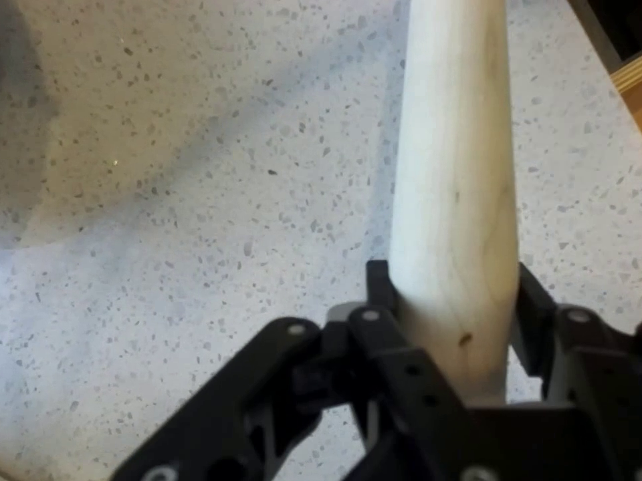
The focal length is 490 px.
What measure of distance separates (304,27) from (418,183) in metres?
0.10

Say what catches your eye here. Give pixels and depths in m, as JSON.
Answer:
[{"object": "rolling pin", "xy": [455, 167], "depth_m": 0.153}]

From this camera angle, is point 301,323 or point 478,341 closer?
point 301,323

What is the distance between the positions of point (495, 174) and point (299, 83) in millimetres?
101

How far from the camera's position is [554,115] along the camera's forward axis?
8.08 inches

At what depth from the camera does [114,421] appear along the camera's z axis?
0.780 ft

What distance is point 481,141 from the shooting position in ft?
0.51

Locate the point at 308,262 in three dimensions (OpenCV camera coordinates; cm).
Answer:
(-0.5, 1.0, 22.2)

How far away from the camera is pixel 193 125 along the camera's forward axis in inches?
8.74

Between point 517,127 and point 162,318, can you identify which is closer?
point 517,127

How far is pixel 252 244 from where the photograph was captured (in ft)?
0.73

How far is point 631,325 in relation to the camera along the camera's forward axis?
209mm

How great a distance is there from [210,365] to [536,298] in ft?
0.50

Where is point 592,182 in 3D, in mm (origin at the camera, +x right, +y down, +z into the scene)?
(118, -25, 206)

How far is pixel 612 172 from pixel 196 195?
0.18 metres

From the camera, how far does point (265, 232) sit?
223 millimetres

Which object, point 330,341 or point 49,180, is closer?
point 330,341

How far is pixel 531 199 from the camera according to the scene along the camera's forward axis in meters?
0.21
